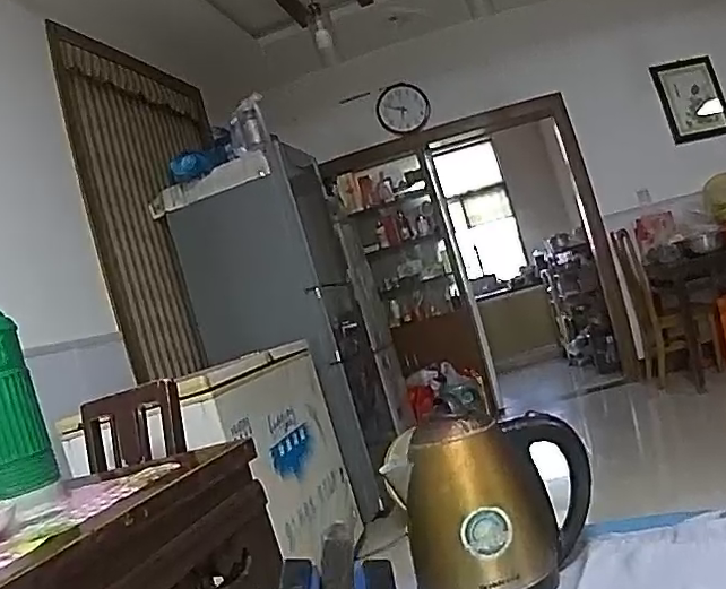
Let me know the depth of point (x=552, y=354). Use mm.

5122 millimetres

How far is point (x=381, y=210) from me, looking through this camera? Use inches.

193.4 inches

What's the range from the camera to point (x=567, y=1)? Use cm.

446.2 centimetres

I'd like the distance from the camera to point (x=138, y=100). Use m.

3.408 metres

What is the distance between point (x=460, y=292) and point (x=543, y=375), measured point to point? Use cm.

87.2 centimetres

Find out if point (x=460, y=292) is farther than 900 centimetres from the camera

No

